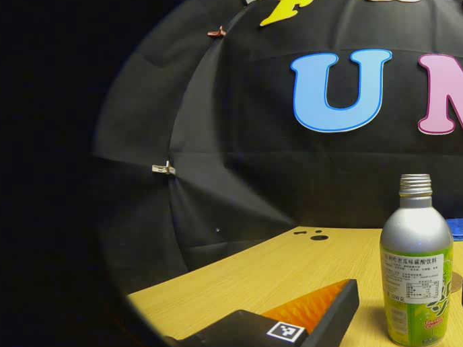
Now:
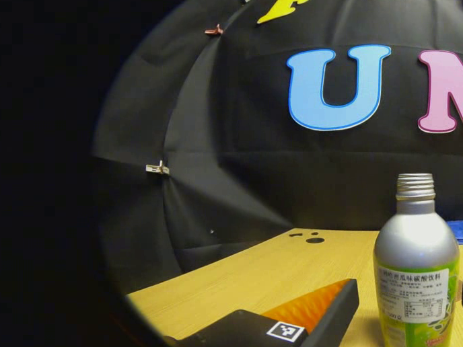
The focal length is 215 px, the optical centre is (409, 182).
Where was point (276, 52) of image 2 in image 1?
[279, 55]
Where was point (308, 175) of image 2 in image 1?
[312, 174]
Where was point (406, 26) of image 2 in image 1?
[406, 30]
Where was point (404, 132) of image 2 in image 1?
[404, 134]
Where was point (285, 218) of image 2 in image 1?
[289, 217]
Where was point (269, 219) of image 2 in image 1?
[274, 218]
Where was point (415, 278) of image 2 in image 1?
[415, 261]
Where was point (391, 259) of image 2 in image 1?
[395, 246]
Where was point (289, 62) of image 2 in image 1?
[293, 65]
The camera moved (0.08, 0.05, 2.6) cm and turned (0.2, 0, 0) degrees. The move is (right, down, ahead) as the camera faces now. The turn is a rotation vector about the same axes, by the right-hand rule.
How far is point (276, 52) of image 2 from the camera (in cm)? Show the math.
Match in image 1: (279, 55)
Lens distortion: too large to triangulate
Estimated depth ≈ 44.5 cm
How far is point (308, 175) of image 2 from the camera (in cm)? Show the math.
Match in image 1: (312, 174)
Lens distortion: too large to triangulate
Estimated depth ≈ 54.2 cm
